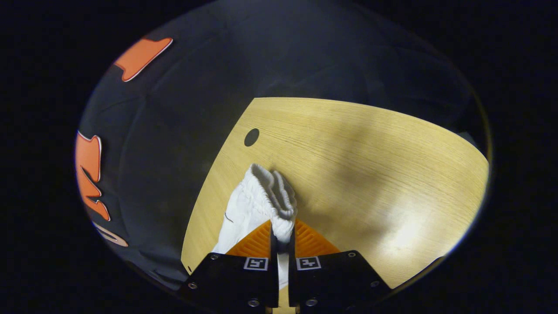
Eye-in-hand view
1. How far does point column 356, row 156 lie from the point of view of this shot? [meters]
The depth is 0.162 m.
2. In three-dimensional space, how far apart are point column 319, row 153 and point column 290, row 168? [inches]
Best guess: 2.1 in.
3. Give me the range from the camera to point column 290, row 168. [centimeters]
Point column 290, row 168 sits about 22.3 cm away.
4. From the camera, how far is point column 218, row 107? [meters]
The camera is 0.335 m from point column 218, row 107.
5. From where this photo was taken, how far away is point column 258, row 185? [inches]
Its depth is about 6.6 in.
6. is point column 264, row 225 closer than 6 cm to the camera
no
